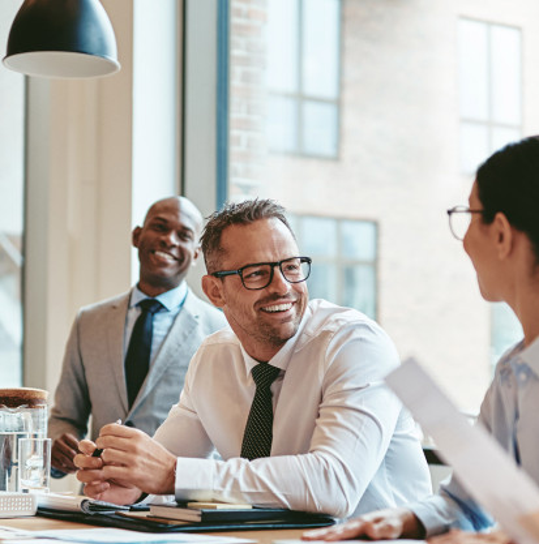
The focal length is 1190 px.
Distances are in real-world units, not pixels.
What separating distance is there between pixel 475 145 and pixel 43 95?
106 inches

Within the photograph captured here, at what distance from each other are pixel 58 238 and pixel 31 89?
3.91 ft

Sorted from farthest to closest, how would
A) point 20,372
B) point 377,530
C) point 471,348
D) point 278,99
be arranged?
point 20,372 → point 278,99 → point 471,348 → point 377,530

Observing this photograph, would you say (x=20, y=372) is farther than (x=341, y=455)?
Yes

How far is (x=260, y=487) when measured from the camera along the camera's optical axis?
2316mm

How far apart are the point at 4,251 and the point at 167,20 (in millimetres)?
1956

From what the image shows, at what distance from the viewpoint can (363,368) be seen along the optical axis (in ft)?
8.36

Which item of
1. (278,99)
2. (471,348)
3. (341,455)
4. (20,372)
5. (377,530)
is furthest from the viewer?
(20,372)

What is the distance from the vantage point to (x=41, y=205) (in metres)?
5.97

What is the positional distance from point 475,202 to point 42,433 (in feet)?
4.19

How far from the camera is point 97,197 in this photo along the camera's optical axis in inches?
208

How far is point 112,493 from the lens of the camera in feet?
7.95

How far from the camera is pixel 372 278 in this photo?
4356 millimetres

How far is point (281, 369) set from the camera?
2.68 m

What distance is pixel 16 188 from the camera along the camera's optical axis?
656 centimetres

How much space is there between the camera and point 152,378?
414 cm

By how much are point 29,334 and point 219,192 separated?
1.54 meters

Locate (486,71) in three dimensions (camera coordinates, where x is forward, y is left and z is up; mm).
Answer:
(4048, -731, 677)

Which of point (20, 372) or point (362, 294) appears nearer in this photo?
point (362, 294)

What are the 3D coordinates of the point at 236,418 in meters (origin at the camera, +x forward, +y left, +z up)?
(2.80, 0.08, -0.34)

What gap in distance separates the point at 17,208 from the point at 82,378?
2.36 metres

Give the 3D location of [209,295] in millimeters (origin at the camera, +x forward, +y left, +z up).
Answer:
(2873, 144, -57)

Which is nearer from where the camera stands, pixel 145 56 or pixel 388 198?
pixel 388 198
